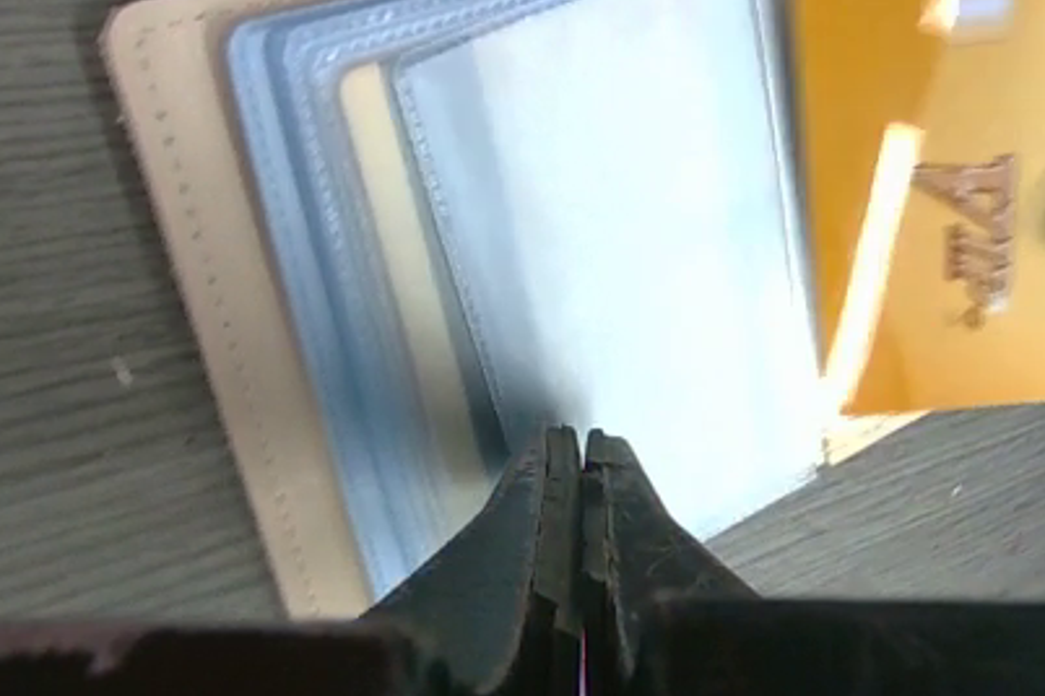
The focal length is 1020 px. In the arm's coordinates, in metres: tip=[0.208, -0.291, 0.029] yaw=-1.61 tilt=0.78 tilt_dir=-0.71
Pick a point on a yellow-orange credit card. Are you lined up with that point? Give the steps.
Yellow-orange credit card: pixel (976, 183)
Where the gripper would land if lowered straight down: (524, 422)
Error right in the picture ≈ 0.065 m
Error up in the picture ≈ 0.038 m
Picture right, in the arm's axes = (cos(yaw), sin(yaw)) = (cos(-1.61), sin(-1.61)) = (-0.039, -0.999)
Picture up, in the arm's axes = (-sin(yaw), cos(yaw)) = (0.999, -0.039)
Move = error right × picture right + error up × picture up = 0.065 × (-0.039, -0.999) + 0.038 × (0.999, -0.039) = (0.035, -0.066) m
Target = tip + move = (0.208, -0.291) + (0.035, -0.066) = (0.243, -0.357) m
Length of the move = √(0.035² + (-0.066)²) = 0.075 m
Lined up (within 0.02 m)? 0.075 ≥ 0.02, so no
